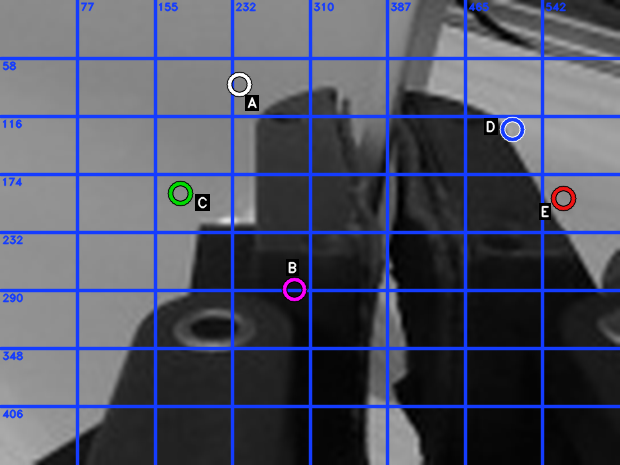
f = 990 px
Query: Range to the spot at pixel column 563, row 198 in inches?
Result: 14 in.
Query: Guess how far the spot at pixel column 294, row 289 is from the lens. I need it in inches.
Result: 3 in.
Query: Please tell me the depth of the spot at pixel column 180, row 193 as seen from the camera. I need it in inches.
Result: 7 in.
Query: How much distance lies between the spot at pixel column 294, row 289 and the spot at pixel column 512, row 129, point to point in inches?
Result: 12 in.
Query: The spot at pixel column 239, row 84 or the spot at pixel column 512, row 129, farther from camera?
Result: The spot at pixel column 512, row 129.
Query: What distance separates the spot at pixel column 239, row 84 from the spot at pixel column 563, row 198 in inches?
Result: 8 in.
